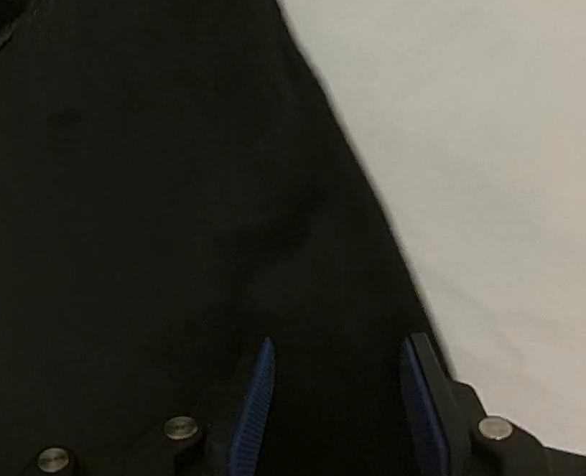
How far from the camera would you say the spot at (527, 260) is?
Roughly 5.9 in from the viewpoint.
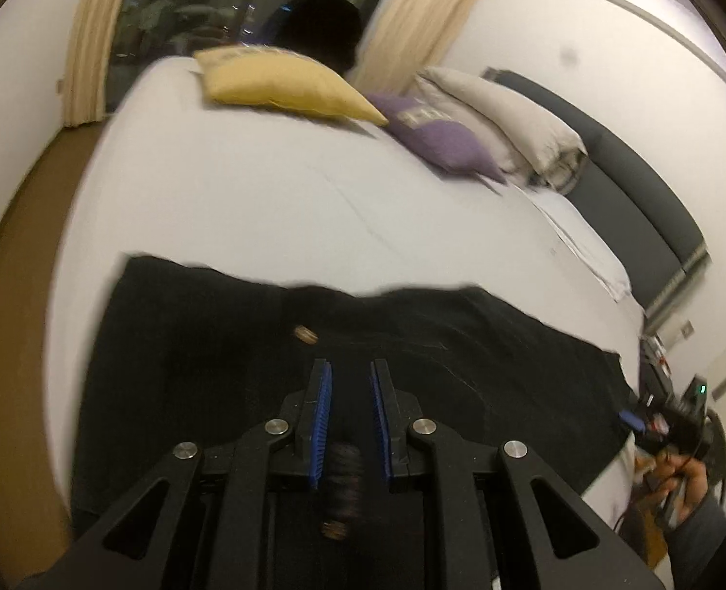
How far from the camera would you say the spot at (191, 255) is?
Roughly 9.1 in from the viewpoint.
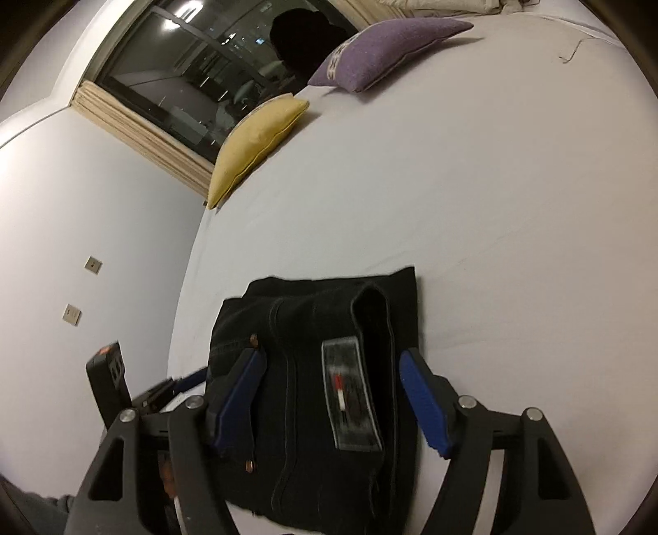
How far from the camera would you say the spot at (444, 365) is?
Roughly 7.1 in from the viewpoint.
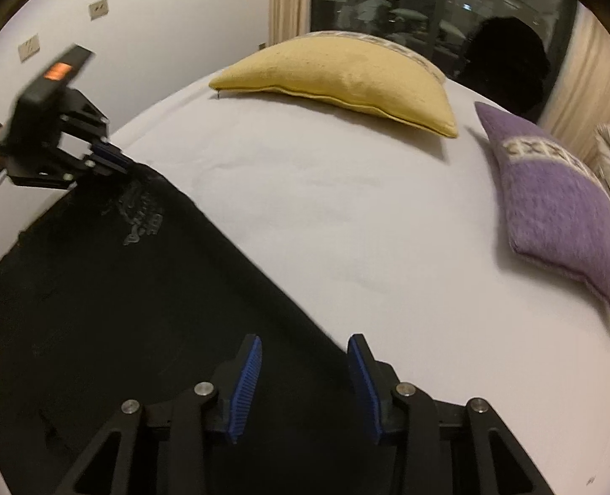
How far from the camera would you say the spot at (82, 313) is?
Roughly 7.3 in from the viewpoint.
